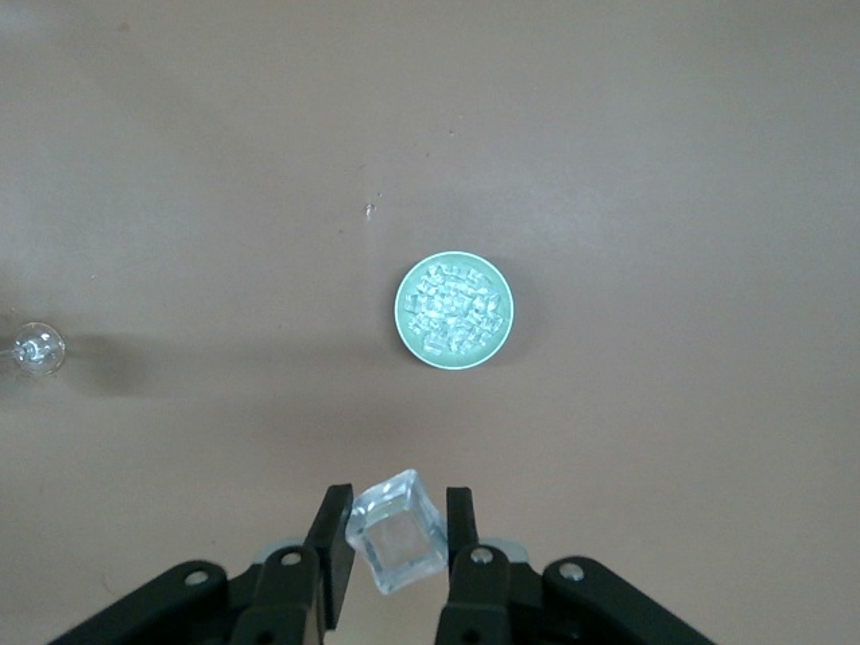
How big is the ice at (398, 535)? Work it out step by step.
Actual size ~ 3.4 cm
Opposite edges: (371, 487), (423, 577)
Size in pixels = sqrt((423 - 371)**2 + (577 - 487)**2) = 104 px
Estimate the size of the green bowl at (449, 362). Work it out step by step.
Actual size ~ 13.7 cm
Opposite edges: (394, 310), (513, 310)
Size in pixels = 513 - 394 = 119 px
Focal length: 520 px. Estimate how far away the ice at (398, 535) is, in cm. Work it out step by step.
Distance = focal length * actual size / size in pixels = 520 * 3.4 / 104 = 17.0 cm
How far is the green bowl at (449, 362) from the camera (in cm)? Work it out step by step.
Distance = focal length * actual size / size in pixels = 520 * 13.7 / 119 = 59.9 cm
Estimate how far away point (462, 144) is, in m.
0.620
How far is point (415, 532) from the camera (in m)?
0.167
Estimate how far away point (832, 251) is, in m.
0.618
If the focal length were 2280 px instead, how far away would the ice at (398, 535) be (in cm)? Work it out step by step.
Distance = focal length * actual size / size in pixels = 2280 * 3.4 / 104 = 74.5 cm
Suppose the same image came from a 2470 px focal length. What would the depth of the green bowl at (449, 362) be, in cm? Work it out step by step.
Distance = focal length * actual size / size in pixels = 2470 * 13.7 / 119 = 284.4 cm
